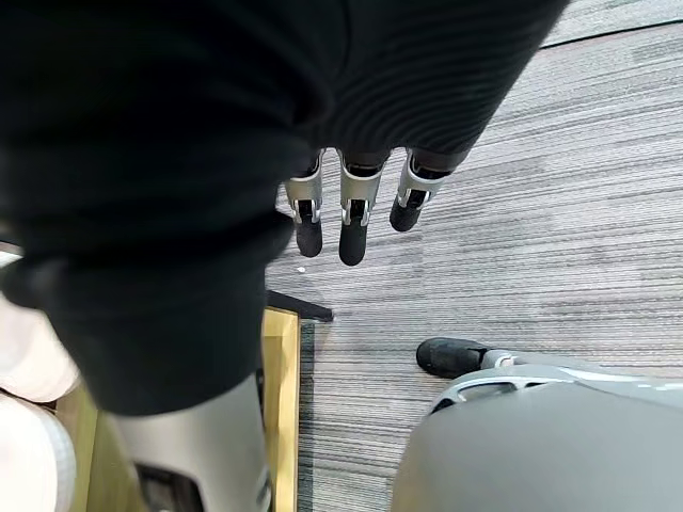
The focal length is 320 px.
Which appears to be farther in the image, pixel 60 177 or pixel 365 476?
pixel 365 476

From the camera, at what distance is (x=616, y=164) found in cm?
49.9

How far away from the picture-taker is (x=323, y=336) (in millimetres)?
639

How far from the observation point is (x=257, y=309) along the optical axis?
61 millimetres

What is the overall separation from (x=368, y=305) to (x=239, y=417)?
0.56m

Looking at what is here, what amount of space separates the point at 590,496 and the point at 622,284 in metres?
0.52

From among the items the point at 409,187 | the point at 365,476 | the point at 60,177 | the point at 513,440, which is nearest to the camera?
the point at 60,177

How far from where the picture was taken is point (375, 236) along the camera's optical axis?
2.095ft

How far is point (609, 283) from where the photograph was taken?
475 mm

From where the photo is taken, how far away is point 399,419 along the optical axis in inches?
21.77

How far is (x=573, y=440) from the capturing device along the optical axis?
0.341ft

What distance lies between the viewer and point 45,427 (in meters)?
0.21

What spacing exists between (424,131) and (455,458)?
0.11m

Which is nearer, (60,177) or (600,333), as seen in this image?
(60,177)

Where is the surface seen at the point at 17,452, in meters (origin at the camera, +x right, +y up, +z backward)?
(-0.205, -0.122, -0.203)

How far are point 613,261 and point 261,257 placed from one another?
23.71 inches

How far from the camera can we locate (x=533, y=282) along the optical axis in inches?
20.26

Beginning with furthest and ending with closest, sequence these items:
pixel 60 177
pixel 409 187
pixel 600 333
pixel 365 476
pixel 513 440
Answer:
1. pixel 365 476
2. pixel 600 333
3. pixel 409 187
4. pixel 513 440
5. pixel 60 177

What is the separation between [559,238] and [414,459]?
1.701ft

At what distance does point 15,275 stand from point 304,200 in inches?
3.92

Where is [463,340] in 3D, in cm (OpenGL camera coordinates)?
(21.7, -12.3, -53.3)

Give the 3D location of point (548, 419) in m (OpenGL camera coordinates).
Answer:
(0.077, -0.055, -0.115)

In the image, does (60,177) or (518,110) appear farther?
(518,110)
